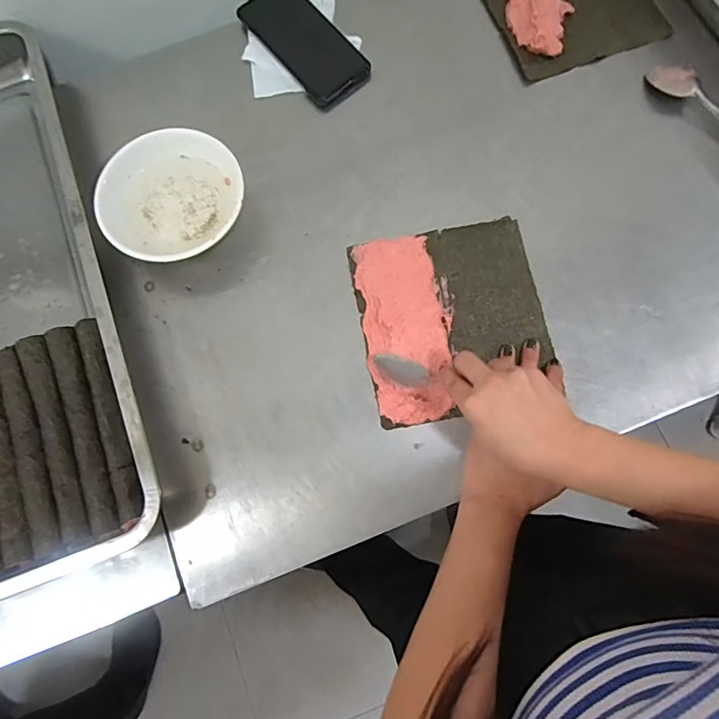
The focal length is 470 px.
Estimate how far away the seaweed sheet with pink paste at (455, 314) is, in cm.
47.2
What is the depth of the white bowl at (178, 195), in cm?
49.1
